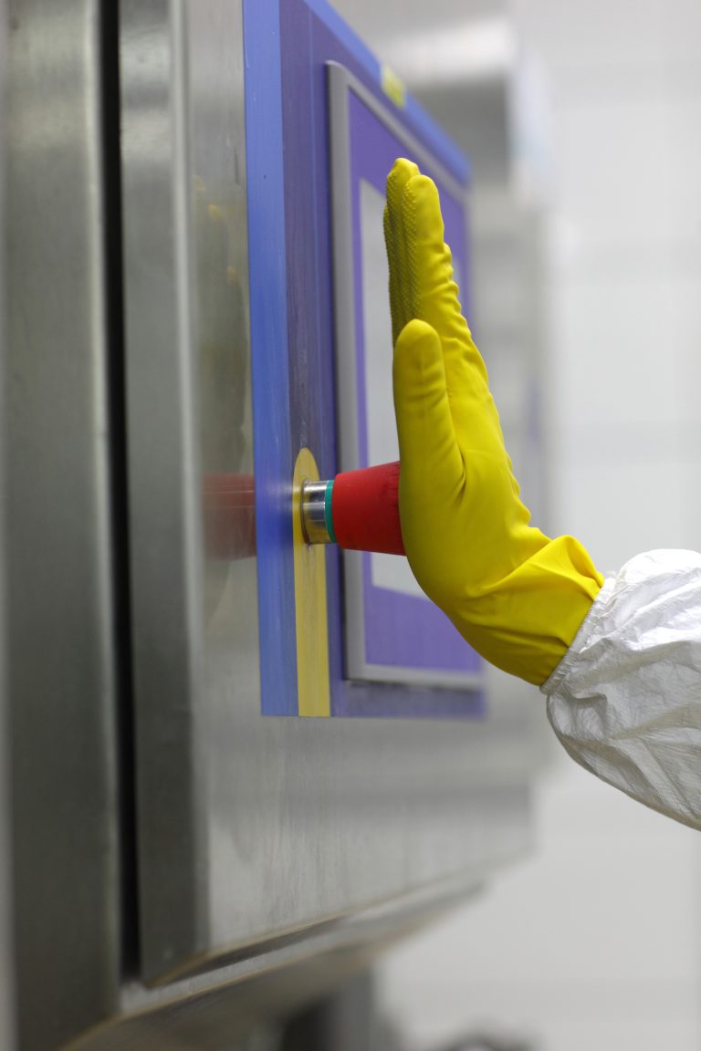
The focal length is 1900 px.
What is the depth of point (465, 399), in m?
0.822
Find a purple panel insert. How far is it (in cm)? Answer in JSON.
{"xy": [387, 608], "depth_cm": 97.8}
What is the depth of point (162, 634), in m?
0.772
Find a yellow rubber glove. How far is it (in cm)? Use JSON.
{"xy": [469, 463], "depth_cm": 81.1}
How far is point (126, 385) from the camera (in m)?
0.793
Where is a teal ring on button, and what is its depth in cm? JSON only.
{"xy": [329, 510], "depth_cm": 85.4}
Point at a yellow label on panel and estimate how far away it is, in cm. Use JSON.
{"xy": [309, 602], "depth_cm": 87.7}
